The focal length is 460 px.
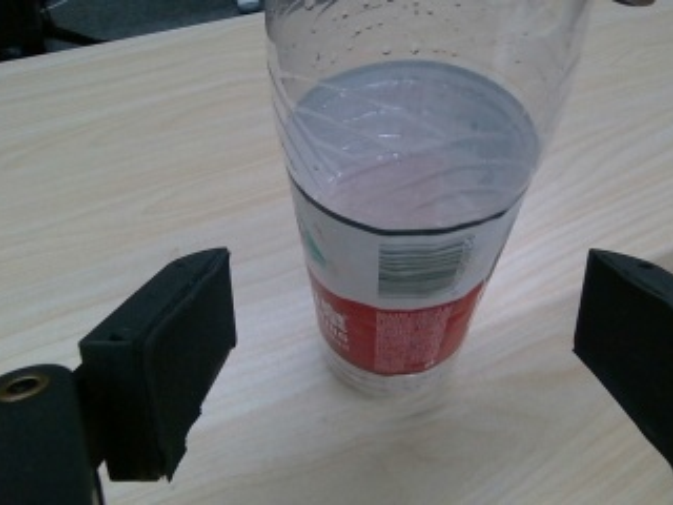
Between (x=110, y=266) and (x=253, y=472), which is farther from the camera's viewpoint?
(x=110, y=266)

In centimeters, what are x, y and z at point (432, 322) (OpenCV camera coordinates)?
(2.9, 2.2, 13.8)

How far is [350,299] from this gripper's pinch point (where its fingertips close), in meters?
0.025

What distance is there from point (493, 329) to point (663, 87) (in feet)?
0.854

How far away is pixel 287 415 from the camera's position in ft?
0.651

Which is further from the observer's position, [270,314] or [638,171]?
[638,171]

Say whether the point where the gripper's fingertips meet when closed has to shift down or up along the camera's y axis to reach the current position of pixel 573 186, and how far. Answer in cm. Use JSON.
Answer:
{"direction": "up", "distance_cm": 4.8}

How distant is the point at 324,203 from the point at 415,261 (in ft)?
0.087

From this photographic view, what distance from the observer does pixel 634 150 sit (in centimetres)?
28.9

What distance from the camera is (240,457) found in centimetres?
18.9

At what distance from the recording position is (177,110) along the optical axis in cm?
31.4

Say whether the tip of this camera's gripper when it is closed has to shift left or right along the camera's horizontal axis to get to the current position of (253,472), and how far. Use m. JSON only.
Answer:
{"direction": "left", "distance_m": 0.051}

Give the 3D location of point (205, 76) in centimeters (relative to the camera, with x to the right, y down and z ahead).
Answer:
(-9.4, -12.6, 33.5)

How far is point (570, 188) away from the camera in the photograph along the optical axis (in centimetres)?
27.0

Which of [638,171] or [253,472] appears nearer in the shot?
[253,472]

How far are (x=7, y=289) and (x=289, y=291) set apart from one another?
14.0 cm

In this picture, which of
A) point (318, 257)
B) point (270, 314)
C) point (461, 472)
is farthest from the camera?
point (270, 314)

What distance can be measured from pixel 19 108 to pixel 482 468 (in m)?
0.354

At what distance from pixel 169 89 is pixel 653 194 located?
326mm

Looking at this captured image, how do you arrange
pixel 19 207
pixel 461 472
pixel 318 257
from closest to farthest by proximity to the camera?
pixel 318 257, pixel 461 472, pixel 19 207

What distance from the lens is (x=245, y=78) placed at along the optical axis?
334 millimetres

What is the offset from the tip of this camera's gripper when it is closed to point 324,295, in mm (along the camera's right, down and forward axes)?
(-21, 6, 31)

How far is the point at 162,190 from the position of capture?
0.898 feet

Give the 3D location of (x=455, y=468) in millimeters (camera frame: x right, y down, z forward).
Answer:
(49, 89, 184)

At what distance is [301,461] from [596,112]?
298 millimetres

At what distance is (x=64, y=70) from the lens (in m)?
0.340

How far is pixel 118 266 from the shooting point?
0.800ft
